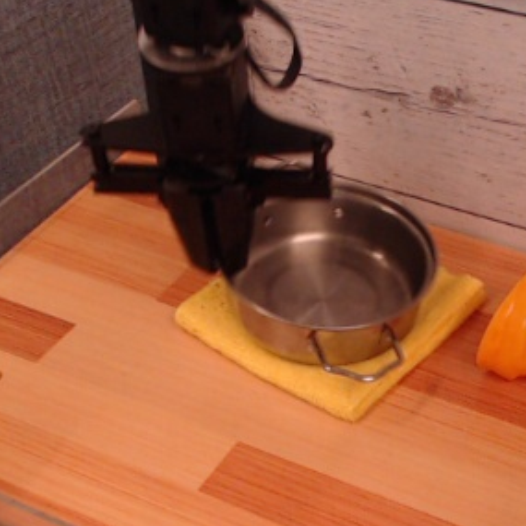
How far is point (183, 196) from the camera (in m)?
0.466
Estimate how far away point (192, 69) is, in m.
0.414
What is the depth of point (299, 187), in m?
0.472
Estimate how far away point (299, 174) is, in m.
0.472
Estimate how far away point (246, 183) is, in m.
0.462
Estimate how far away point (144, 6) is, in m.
0.407
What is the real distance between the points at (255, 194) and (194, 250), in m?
0.040
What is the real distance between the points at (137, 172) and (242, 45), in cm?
7.9
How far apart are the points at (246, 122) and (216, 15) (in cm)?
6.3
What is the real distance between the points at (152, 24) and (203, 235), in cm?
10.4
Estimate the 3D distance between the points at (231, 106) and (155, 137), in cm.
4.0
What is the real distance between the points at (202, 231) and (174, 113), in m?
0.063
